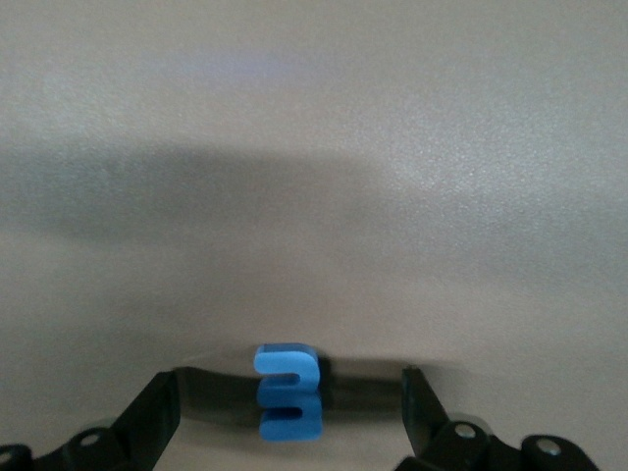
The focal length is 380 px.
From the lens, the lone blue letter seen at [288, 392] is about 14.0 cm away.
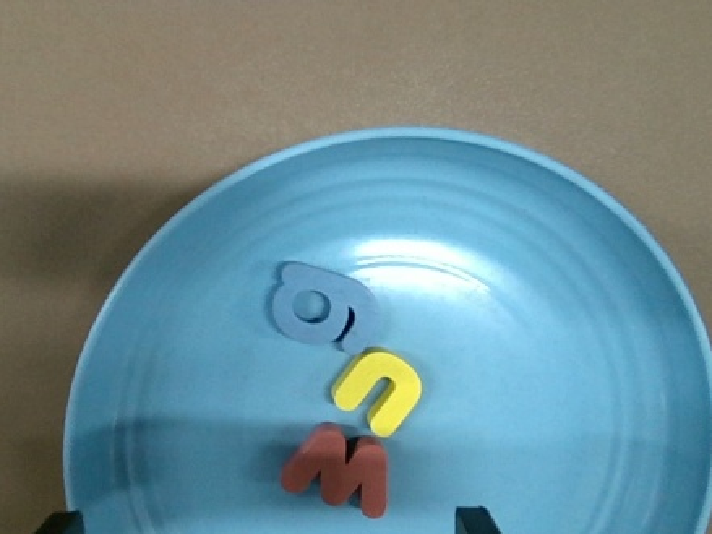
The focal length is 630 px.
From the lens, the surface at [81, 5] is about 18.5 cm away.
